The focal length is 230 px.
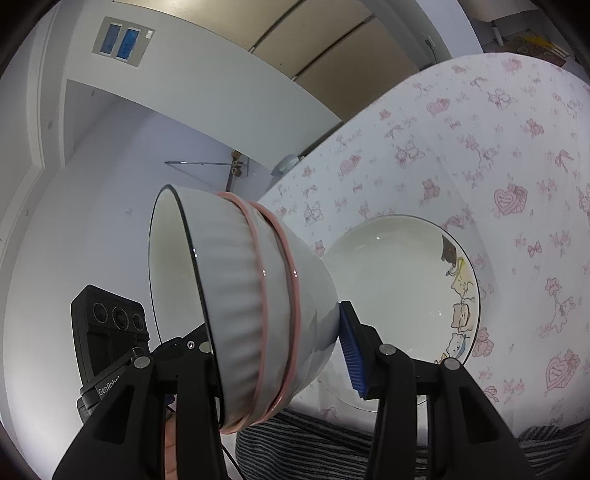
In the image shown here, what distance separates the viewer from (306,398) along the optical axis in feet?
0.91

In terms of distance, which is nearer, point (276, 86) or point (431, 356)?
point (431, 356)

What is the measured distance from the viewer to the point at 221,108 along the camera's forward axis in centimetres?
140.3

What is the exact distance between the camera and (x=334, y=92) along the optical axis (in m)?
0.88

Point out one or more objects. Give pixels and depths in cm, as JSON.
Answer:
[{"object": "matching white bowl", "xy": [250, 295], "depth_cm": 7.1}, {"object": "grey striped cloth", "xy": [332, 439], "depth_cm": 20.2}]

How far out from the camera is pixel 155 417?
0.148ft

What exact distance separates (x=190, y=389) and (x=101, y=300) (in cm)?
15.6

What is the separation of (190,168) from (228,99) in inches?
69.53

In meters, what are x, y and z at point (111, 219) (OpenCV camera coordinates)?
(-2.017, -0.309, 1.901)

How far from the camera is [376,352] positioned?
7.6 centimetres

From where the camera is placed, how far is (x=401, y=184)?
0.28 m

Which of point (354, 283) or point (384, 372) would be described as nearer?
point (384, 372)

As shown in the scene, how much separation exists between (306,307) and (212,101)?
1.77 meters

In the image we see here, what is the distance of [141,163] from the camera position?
2.31 meters

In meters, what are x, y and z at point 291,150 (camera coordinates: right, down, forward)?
(-0.021, -0.825, 1.826)

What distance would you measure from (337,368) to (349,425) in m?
0.08

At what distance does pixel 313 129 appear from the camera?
1.63 m

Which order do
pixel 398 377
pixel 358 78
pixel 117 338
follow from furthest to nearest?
pixel 358 78 → pixel 117 338 → pixel 398 377
